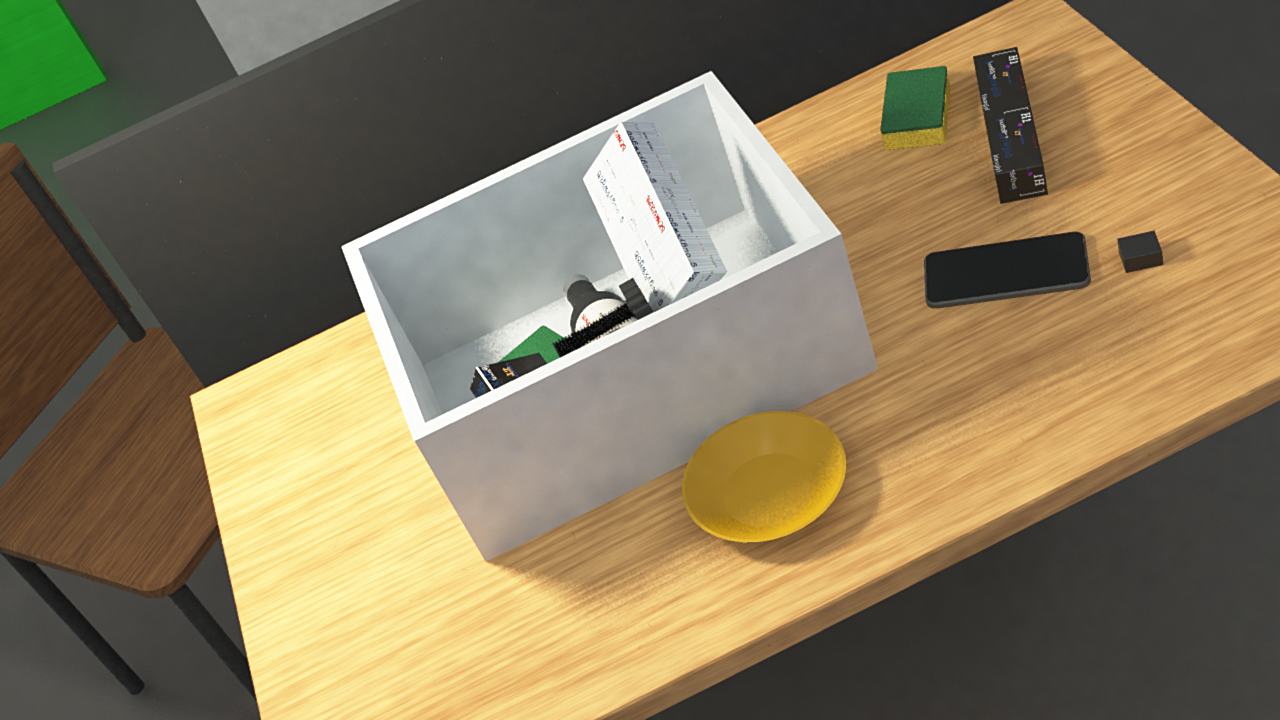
Please estimate how far the bolt at (x=609, y=321) lies from the phone at (x=1006, y=270). (in feet) Answer: 1.2
Which one is closer up, the bolt at (x=609, y=321) or the sponge at (x=915, y=108)? Answer: bolt
How far off is the box at (x=1010, y=126) from whoever took this picture in feet? Answer: 5.3
How far does the camera sit from the phone at (x=1006, y=270) in feet? Answer: 5.0
